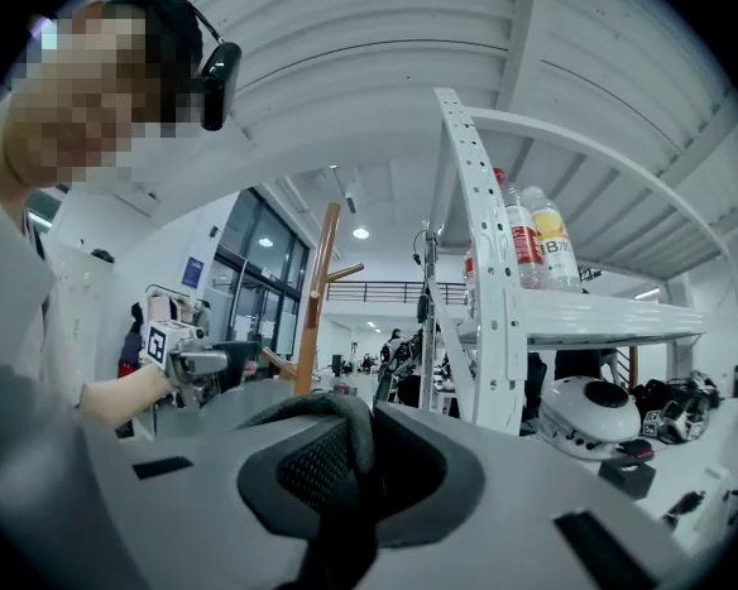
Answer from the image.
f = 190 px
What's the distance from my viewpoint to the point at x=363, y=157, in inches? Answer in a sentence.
Relative to the camera, the point at x=363, y=157 sits at a depth of 48.1 in.

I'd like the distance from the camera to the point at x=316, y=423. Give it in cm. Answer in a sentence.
Measured from the camera, the point at x=316, y=423 is 7.6 cm away.

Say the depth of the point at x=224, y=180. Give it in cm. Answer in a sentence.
In camera coordinates, the point at x=224, y=180 has a depth of 135.5 cm.

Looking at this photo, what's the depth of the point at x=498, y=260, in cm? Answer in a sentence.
In this image, the depth of the point at x=498, y=260 is roughly 18.8 cm.

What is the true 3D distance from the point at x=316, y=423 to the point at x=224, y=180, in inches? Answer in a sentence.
Taking depth into account, the point at x=316, y=423 and the point at x=224, y=180 are 84.0 in apart.

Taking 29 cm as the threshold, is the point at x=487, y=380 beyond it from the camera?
No.

